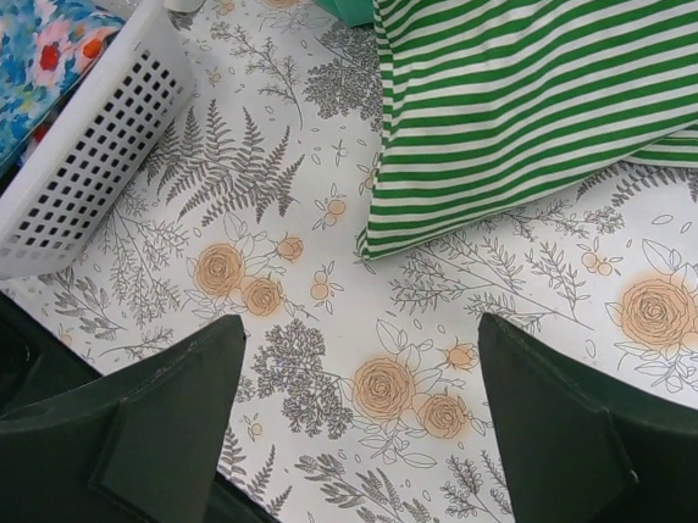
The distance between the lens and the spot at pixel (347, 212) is 33.9 centimeters.
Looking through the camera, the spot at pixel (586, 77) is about 26.4 centimeters away.
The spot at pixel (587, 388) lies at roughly 8.6 centimeters from the camera.
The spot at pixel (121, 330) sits 36.7 centimeters from the camera.
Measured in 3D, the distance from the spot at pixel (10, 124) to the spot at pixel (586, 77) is 38.5 centimeters.
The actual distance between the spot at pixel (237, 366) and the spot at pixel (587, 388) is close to 9.6 centimeters.
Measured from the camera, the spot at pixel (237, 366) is 14.2 centimeters away.
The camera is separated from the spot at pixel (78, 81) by 34.6 centimeters.
